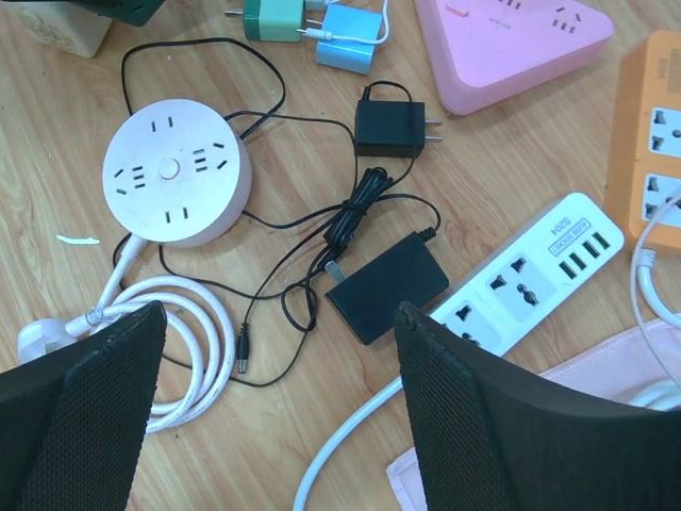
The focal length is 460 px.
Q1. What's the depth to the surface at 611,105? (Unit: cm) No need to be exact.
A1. 37 cm

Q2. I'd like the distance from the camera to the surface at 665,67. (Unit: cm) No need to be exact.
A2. 34 cm

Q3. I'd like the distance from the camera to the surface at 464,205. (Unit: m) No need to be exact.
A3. 0.35 m

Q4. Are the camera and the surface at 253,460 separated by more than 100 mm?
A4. yes

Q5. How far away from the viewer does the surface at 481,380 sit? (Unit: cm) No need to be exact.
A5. 9 cm

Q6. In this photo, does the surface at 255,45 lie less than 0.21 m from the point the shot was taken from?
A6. no

